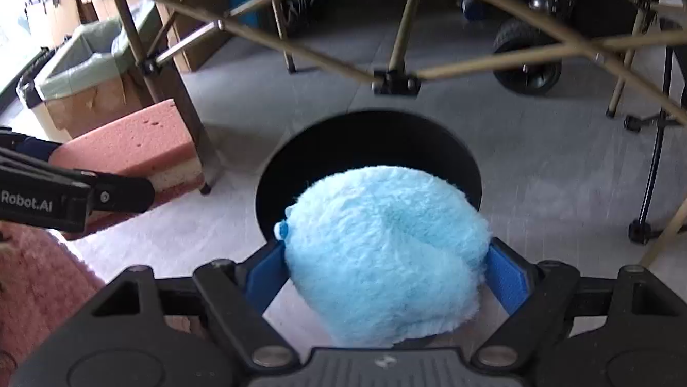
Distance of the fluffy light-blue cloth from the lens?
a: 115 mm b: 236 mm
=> a
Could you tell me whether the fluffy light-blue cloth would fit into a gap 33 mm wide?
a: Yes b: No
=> b
